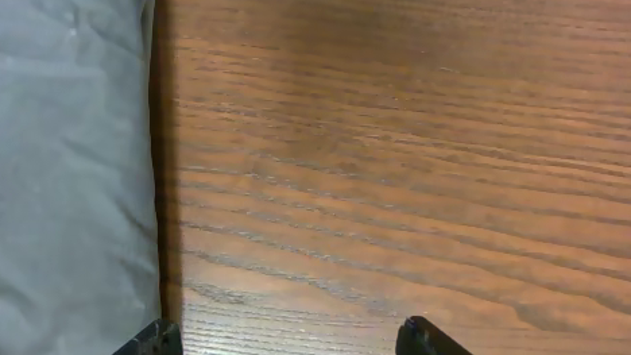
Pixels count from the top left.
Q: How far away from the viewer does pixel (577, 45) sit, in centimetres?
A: Close to 24.5 cm.
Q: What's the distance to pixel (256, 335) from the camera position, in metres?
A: It's roughly 0.235 m from the lens.
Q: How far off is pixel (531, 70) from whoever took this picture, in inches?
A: The camera is 9.6 in from pixel (531, 70).
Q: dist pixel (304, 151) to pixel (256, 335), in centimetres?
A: Best guess: 10.3 cm.
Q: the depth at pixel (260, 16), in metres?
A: Depth: 0.239 m.
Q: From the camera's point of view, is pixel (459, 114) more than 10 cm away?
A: Yes
